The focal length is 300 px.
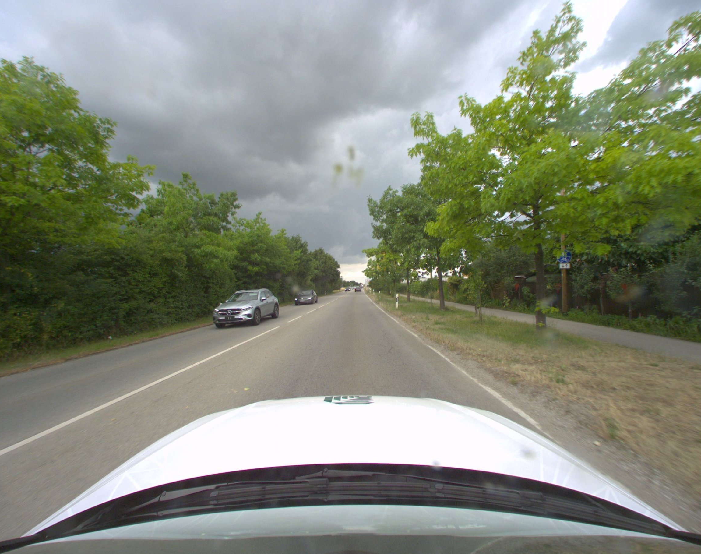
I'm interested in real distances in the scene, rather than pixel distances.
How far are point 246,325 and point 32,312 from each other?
252 inches

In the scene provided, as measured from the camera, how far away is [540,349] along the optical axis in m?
6.21

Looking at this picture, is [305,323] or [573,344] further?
[305,323]

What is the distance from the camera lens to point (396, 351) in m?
6.80

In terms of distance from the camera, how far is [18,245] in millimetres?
9162

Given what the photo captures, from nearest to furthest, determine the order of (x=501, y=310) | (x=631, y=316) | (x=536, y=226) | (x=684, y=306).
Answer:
(x=536, y=226) → (x=684, y=306) → (x=631, y=316) → (x=501, y=310)

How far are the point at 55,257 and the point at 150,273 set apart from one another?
4238 mm

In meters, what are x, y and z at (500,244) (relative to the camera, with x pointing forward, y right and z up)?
(9.41, 4.67, 1.00)

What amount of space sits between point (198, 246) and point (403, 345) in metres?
13.6

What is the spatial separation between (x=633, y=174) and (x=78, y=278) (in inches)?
598

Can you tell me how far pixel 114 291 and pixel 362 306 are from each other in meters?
14.4

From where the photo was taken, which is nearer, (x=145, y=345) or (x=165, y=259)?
(x=145, y=345)

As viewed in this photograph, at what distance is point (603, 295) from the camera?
473 inches

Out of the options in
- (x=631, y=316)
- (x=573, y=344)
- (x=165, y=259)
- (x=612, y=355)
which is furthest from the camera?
(x=165, y=259)

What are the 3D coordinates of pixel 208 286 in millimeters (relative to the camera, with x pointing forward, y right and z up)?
(19157, -9336, -620)

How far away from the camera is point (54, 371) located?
19.4 ft

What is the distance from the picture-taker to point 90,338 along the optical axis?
1015 cm

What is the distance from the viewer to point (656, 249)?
11.4 m

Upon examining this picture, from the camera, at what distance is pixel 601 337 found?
27.4 feet

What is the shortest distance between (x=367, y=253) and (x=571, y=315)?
1490 centimetres

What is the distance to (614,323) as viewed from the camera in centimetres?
1080

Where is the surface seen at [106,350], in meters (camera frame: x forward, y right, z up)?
(8.34, -7.09, -2.09)
